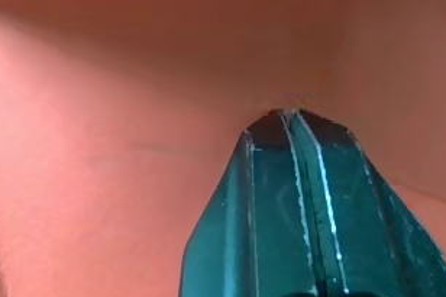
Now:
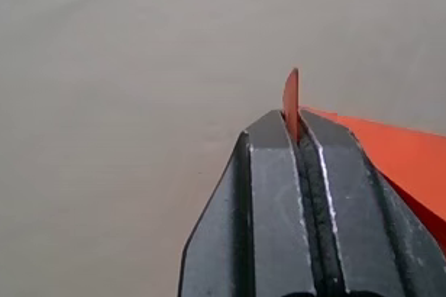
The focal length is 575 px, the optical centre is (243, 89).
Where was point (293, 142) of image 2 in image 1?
on the gripper
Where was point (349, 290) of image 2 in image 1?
on the gripper
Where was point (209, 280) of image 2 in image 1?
on the gripper
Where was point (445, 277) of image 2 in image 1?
on the gripper
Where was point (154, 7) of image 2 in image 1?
out of view
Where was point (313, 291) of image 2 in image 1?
on the gripper
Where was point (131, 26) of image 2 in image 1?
out of view
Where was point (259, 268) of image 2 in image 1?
on the gripper
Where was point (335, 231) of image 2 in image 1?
on the gripper
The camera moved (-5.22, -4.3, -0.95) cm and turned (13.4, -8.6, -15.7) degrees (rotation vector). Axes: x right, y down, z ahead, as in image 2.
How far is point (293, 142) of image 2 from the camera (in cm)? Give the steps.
In image 1: it moves with the camera, so can't triangulate
Estimated depth ~ 8.3 cm
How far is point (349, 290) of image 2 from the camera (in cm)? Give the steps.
In image 1: it moves with the camera, so can't triangulate
Estimated depth ~ 6.0 cm
